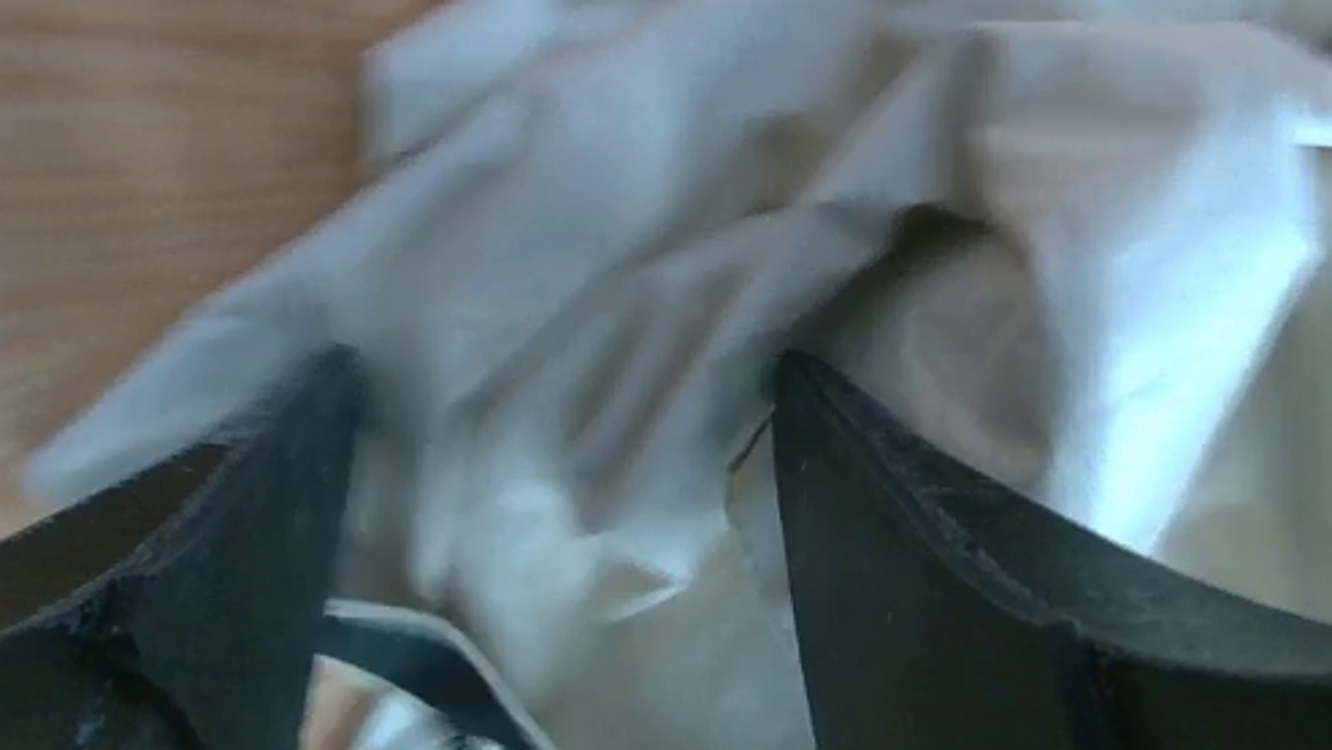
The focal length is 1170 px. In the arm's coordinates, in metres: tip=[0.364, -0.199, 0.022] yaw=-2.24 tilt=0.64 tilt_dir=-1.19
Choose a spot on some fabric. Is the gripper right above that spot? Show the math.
Fabric: at (1146, 117)
Where the gripper would land: (562, 376)
Gap right in the picture ≈ 0.054 m
Gap up in the picture ≈ 0.038 m
Picture right, in the arm's axes = (cos(yaw), sin(yaw)) = (cos(-2.24), sin(-2.24)) = (-0.620, -0.784)
Picture up, in the arm's axes = (-sin(yaw), cos(yaw)) = (0.784, -0.620)
Move = gap right · picture right + gap up · picture up = 0.054 · (-0.620, -0.784) + 0.038 · (0.784, -0.620) = (-0.004, -0.066) m
Goal = tip + move = (0.364, -0.199) + (-0.004, -0.066) = (0.360, -0.265) m
Length of the move = √((-0.004)² + (-0.066)²) = 0.066 m
Lined up (within 0.02 m)? 0.066 ≥ 0.02, so no
